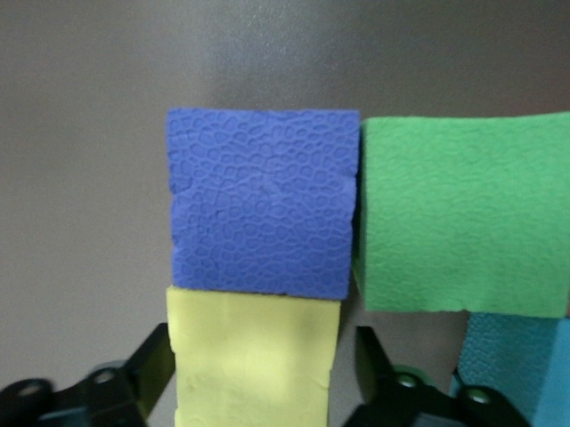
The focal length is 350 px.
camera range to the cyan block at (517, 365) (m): 0.12
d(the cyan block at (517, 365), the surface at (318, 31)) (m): 0.15
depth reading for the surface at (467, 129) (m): 0.09
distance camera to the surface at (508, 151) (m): 0.09
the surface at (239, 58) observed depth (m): 0.15
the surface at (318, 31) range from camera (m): 0.15
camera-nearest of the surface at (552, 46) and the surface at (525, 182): surface at (525, 182)
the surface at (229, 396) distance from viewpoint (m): 0.12
